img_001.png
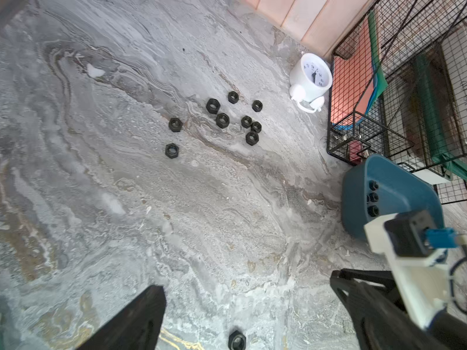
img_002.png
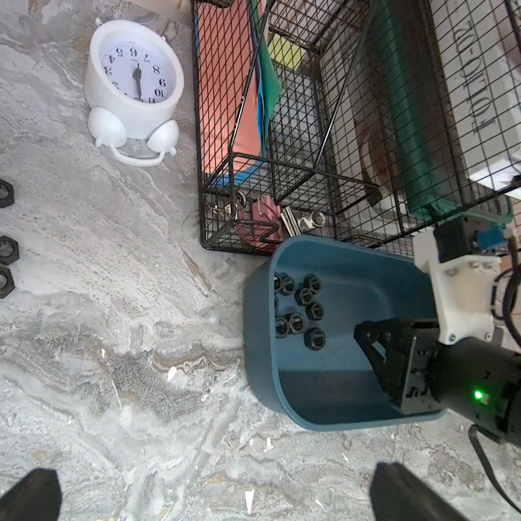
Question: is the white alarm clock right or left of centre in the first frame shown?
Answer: right

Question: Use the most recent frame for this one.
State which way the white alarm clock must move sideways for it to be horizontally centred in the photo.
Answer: right

